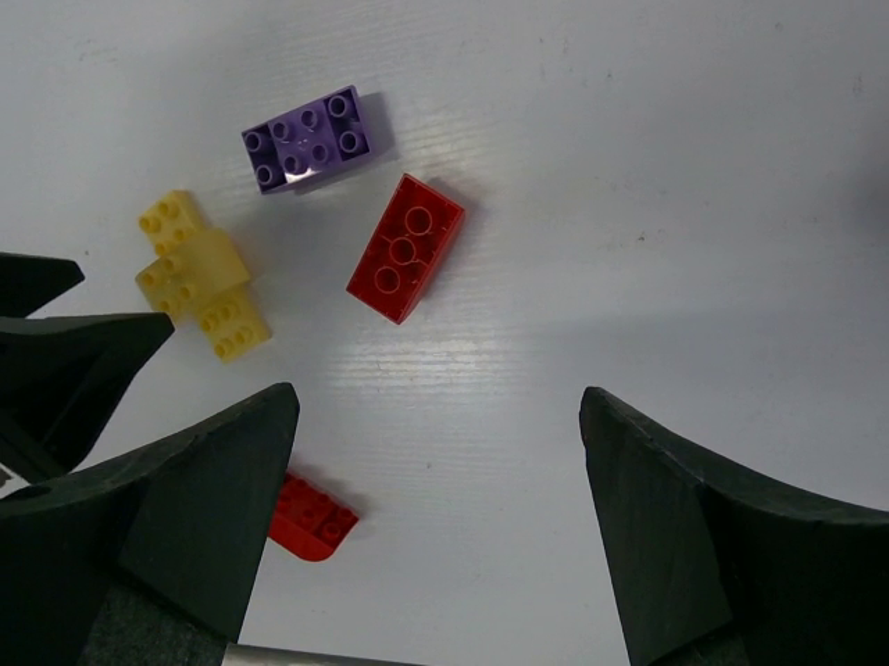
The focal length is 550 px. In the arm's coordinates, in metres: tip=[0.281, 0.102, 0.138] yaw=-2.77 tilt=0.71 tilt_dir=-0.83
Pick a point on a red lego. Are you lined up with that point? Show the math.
Red lego: pixel (418, 228)
Going straight down, the gripper lands at: (523, 313)
Offset right in the image ≈ -0.046 m
Offset up in the image ≈ 0.042 m
Image right, in the arm's axes = (cos(yaw), sin(yaw)) = (cos(-2.77), sin(-2.77)) = (-0.932, -0.363)
Image up, in the arm's axes = (-sin(yaw), cos(yaw)) = (0.363, -0.932)
Move = offset right × image right + offset up × image up = -0.046 × (-0.932, -0.363) + 0.042 × (0.363, -0.932) = (0.058, -0.022) m
Target = tip + move = (0.281, 0.102) + (0.058, -0.022) = (0.339, 0.080) m
Distance to move = √(0.058² + (-0.022)²) = 0.062 m
Lined up (within 0.02 m)? 0.062 ≥ 0.02, so no
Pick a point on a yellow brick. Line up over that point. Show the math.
Yellow brick: pixel (232, 325)
Going straight down, the gripper lands at: (523, 313)
Offset right in the image ≈ -0.156 m
Offset up in the image ≈ -0.012 m
Image right, in the arm's axes = (cos(yaw), sin(yaw)) = (cos(-2.77), sin(-2.77)) = (-0.932, -0.363)
Image up, in the arm's axes = (-sin(yaw), cos(yaw)) = (0.363, -0.932)
Move = offset right × image right + offset up × image up = -0.156 × (-0.932, -0.363) + (-0.012) × (0.363, -0.932) = (0.141, 0.068) m
Target = tip + move = (0.281, 0.102) + (0.141, 0.068) = (0.422, 0.170) m
Distance to move = √(0.141² + 0.068²) = 0.157 m
Lined up before moving (within 0.02 m)? 0.157 ≥ 0.02, so no
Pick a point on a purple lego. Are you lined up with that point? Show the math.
Purple lego: pixel (313, 142)
Going straight down, the gripper lands at: (523, 313)
Offset right in the image ≈ -0.097 m
Offset up in the image ≈ 0.081 m
Image right, in the arm's axes = (cos(yaw), sin(yaw)) = (cos(-2.77), sin(-2.77)) = (-0.932, -0.363)
Image up, in the arm's axes = (-sin(yaw), cos(yaw)) = (0.363, -0.932)
Move = offset right × image right + offset up × image up = -0.097 × (-0.932, -0.363) + 0.081 × (0.363, -0.932) = (0.120, -0.040) m
Target = tip + move = (0.281, 0.102) + (0.120, -0.040) = (0.401, 0.062) m
Distance to move = √(0.120² + (-0.040)²) = 0.126 m
Lined up (within 0.02 m)? 0.126 ≥ 0.02, so no
